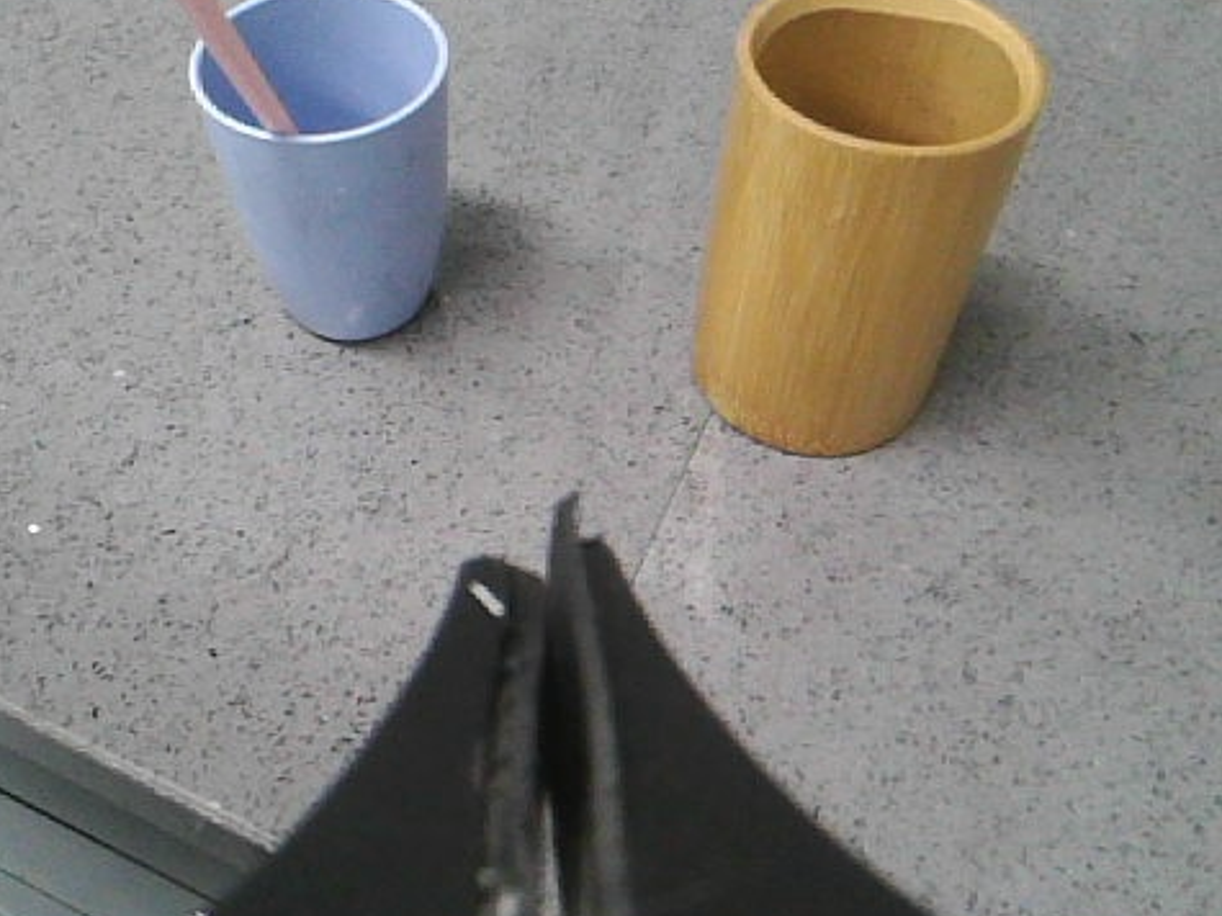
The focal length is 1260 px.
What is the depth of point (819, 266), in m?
0.353
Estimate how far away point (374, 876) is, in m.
0.068
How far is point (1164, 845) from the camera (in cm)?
33.3
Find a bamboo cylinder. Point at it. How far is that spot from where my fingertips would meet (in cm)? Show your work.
Where the fingertips would meet: at (549, 650), depth ≈ 11.7 cm
Bamboo cylinder: at (888, 99), depth ≈ 39.3 cm
Forward = object depth − fingertip depth = 39.3 − 11.7 = 27.6 cm
Right of the fingertips ≈ 11.2 cm
Down from the fingertips ≈ -9.5 cm
Total distance = √(forward² + right² + down²) = √(27.6² + 11.2² + (-9.5)²) = 31.3 cm
